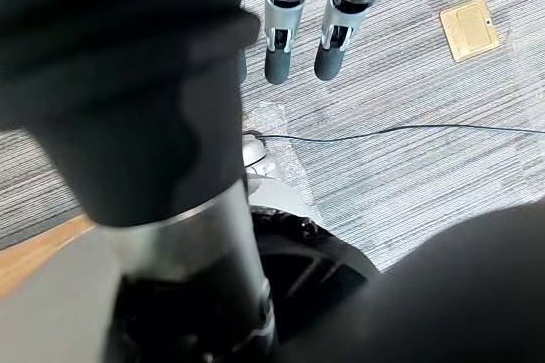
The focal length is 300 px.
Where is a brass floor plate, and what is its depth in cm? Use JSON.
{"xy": [467, 29], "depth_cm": 68.4}
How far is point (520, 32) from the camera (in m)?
0.700
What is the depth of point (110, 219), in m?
0.072
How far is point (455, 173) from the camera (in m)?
0.716
